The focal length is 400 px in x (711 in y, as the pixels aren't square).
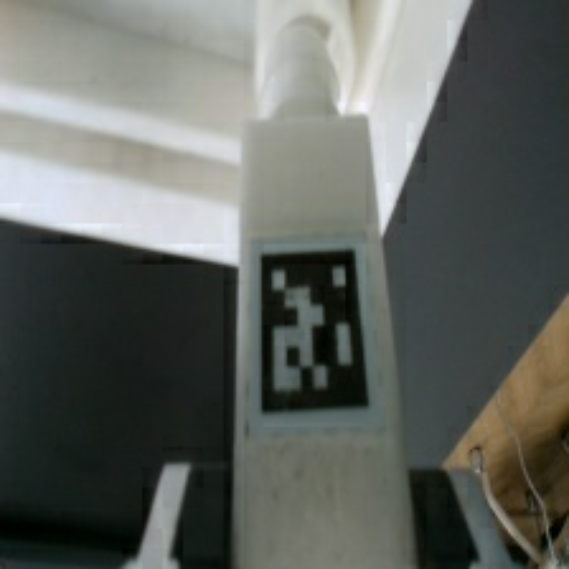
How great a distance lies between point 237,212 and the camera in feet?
0.52

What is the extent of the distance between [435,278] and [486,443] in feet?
6.86

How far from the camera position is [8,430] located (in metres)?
0.28

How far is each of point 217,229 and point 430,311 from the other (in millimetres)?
146

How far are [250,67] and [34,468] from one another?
0.26m

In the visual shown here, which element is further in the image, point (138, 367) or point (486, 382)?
point (486, 382)

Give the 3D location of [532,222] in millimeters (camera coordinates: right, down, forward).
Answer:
(131, -18, 217)

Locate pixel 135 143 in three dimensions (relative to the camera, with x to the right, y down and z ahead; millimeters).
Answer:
(-58, -29, 154)

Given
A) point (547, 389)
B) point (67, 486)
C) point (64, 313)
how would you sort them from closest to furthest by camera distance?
point (64, 313) < point (67, 486) < point (547, 389)

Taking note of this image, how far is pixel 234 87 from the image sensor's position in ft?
0.50

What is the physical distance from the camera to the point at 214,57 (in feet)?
0.51

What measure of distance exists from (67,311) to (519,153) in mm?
241

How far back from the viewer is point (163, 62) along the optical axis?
14.8 cm

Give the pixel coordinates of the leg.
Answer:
(311, 306)

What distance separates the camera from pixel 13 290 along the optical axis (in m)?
0.21

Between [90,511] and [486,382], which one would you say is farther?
[90,511]

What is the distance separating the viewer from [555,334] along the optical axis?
1.69 m

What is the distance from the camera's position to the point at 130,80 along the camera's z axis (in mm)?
141
